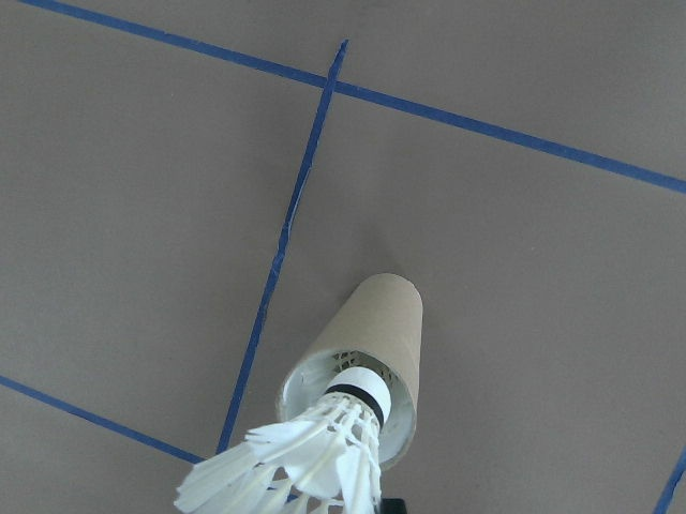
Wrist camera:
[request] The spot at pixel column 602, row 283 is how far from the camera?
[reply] About 426 millimeters
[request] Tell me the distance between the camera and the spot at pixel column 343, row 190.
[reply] About 456 millimeters
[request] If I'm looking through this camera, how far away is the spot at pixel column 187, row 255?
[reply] About 492 millimeters
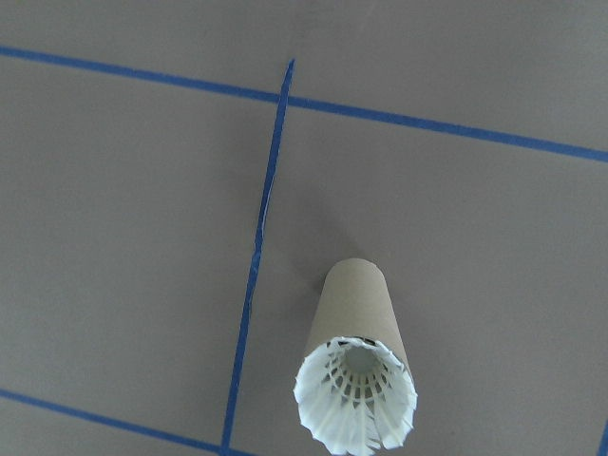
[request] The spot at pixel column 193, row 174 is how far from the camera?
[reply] About 482 millimeters
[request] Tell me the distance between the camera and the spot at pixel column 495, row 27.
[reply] About 422 millimeters
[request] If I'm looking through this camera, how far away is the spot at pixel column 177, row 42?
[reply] About 465 millimeters
